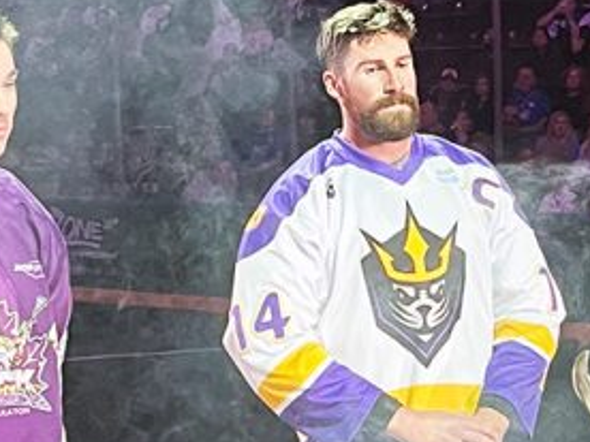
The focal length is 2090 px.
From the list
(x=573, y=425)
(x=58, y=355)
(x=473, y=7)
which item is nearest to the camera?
(x=58, y=355)

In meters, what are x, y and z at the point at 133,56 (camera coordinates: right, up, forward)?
(-1.10, 1.12, 14.30)

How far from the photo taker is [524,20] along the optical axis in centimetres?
1356

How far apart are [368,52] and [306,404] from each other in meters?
0.83

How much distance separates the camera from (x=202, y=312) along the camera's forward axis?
587 inches

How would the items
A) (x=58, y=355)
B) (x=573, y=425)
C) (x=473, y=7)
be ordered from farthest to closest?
(x=473, y=7) → (x=573, y=425) → (x=58, y=355)

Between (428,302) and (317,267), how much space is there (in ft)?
0.90

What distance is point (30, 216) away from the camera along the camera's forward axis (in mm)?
4603

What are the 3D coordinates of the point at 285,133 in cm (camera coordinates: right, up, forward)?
(-6, 58, 1376)

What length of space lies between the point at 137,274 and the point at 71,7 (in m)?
2.03

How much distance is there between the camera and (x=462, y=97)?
1350 centimetres

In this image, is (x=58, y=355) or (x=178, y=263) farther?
(x=178, y=263)

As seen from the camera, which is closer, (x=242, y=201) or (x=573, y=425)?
(x=573, y=425)

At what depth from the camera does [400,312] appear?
4.84 meters

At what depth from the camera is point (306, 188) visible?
484cm

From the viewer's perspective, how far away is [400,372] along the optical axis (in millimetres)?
4841

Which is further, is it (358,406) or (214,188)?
(214,188)

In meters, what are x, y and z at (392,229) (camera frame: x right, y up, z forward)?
(0.23, -0.02, 4.85)

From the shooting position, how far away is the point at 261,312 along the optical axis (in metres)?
4.78

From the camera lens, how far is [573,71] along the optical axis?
1312cm

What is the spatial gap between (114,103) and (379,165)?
980 centimetres

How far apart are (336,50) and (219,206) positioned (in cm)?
931

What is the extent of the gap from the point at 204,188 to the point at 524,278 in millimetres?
9419
